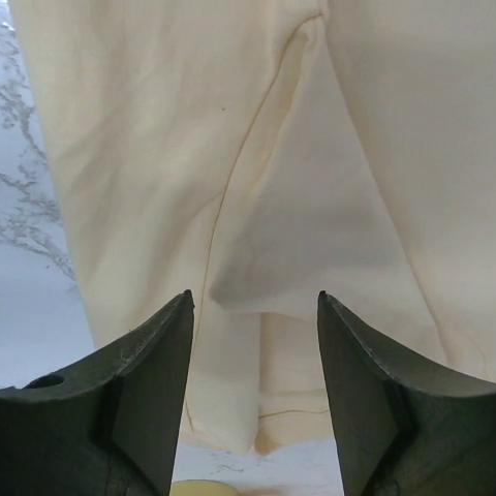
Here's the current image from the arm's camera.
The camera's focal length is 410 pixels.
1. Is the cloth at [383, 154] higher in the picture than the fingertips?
yes
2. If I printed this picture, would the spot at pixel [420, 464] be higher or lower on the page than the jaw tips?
lower
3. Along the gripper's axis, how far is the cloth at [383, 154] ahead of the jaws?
2.1 inches
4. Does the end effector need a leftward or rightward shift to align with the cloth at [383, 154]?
right
